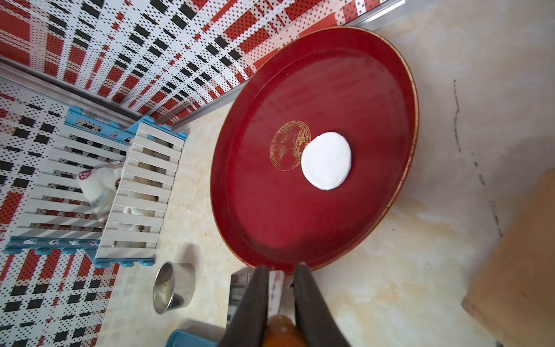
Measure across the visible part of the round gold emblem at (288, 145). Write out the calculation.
Actual size ≈ 7.1 cm
Endpoints: (278, 169), (300, 121)
Apparent size = √((300 − 278)² + (169 − 121)²) = 53 px
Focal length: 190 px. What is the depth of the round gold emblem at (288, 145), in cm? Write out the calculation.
Depth = focal length × actual size ÷ apparent size = 190 × 7.1 ÷ 53 = 25.5 cm
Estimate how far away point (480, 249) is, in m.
0.138
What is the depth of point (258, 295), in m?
0.076
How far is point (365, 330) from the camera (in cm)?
16.5
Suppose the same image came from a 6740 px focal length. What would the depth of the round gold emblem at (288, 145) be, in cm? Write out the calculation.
Depth = focal length × actual size ÷ apparent size = 6740 × 7.1 ÷ 53 = 902.9 cm
